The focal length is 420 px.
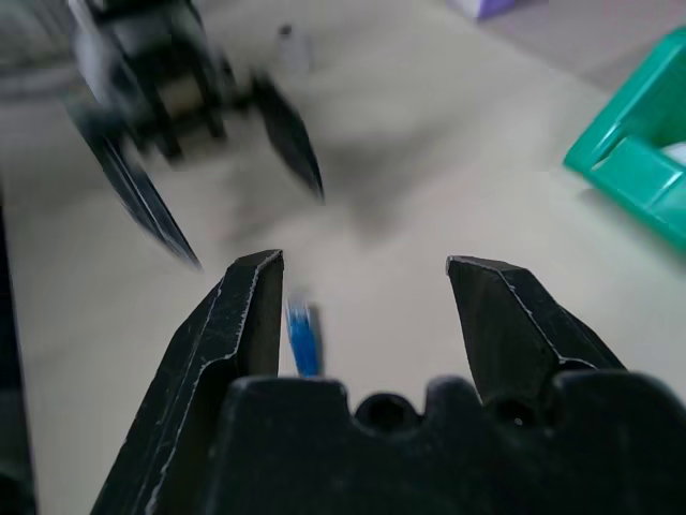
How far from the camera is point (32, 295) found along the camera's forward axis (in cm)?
26.2

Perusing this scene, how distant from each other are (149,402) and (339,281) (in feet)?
0.562

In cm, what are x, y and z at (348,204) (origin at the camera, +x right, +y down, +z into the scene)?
(0.7, -3.2, 26.0)

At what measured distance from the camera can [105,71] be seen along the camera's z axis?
18.6 centimetres

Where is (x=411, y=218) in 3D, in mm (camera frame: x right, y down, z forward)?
(42, -23, 247)

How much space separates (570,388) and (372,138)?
0.828 feet

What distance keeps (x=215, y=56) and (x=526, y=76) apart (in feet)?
0.732

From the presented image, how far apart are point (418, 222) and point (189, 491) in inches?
8.00

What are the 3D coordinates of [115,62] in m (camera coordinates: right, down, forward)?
(-0.096, -0.084, 0.181)

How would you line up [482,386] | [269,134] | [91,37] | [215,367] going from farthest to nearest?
1. [269,134]
2. [91,37]
3. [482,386]
4. [215,367]

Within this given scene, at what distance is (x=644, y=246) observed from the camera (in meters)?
0.211

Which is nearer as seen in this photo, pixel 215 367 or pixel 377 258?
pixel 215 367

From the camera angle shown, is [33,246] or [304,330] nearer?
[304,330]

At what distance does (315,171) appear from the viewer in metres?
0.203

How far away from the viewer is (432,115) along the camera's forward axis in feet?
0.974

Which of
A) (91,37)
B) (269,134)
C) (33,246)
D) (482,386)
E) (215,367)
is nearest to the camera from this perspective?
(215,367)

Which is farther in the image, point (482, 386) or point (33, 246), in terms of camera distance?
point (33, 246)

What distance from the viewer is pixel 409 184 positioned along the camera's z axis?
263 mm

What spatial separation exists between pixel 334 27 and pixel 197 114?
0.809ft

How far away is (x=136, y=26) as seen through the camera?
17.9cm

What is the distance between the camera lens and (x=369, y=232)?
0.246 metres

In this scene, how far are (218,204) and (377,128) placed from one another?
4.80 inches

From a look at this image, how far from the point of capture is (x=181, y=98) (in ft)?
0.631
